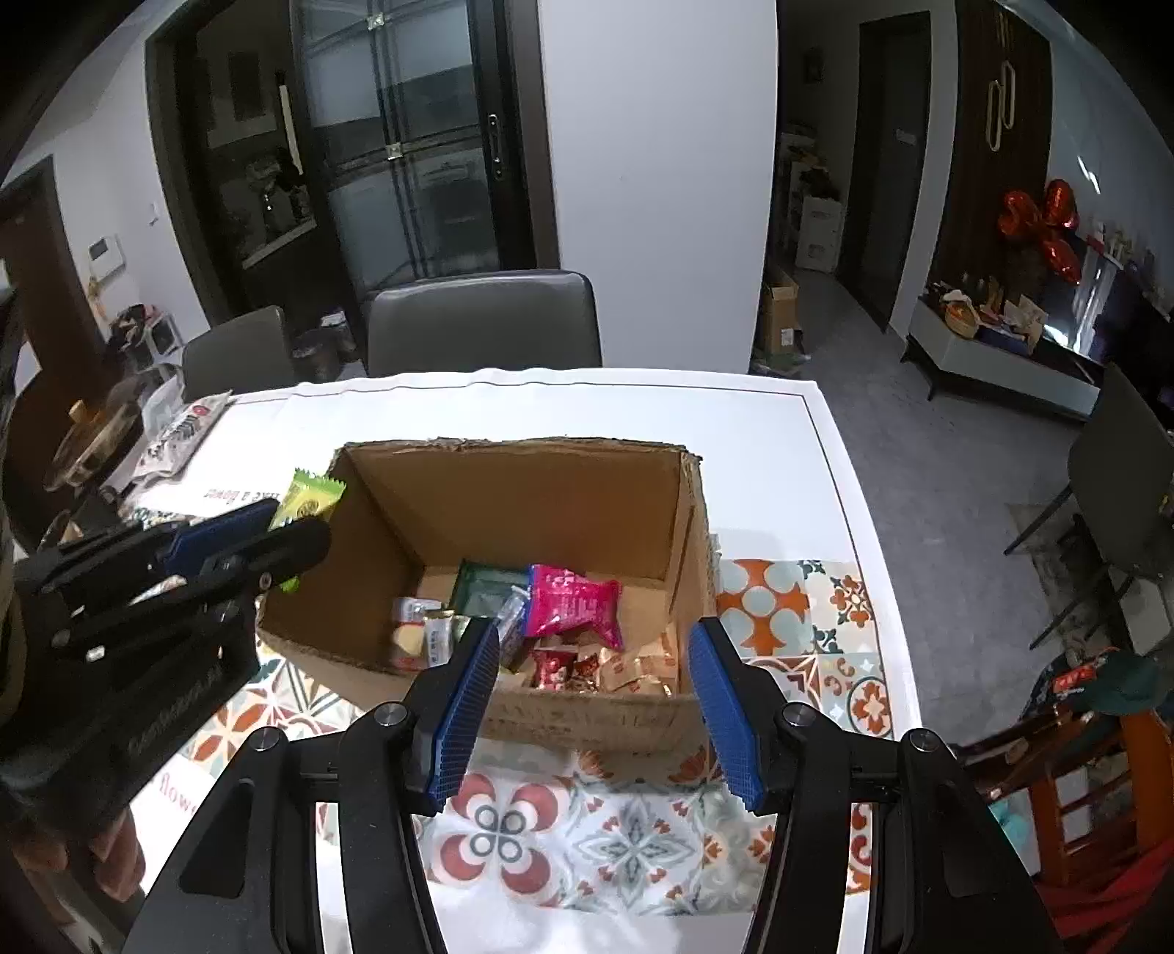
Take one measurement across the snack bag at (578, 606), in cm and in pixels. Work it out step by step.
True size ≈ 6.2 cm
Endpoints: (531, 600), (616, 612)
Size in pixels = √((616 - 531)² + (612 - 600)²) = 86 px
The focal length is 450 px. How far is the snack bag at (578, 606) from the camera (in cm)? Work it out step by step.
Distance from the camera = focal length · true size / size in pixels = 450 · 6.2 / 86 = 32.4 cm
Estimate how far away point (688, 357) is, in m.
1.394
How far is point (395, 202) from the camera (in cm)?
112.0
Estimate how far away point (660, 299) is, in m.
1.249
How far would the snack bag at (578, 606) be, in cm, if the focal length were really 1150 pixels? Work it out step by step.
Distance from the camera = focal length · true size / size in pixels = 1150 · 6.2 / 86 = 82.9 cm
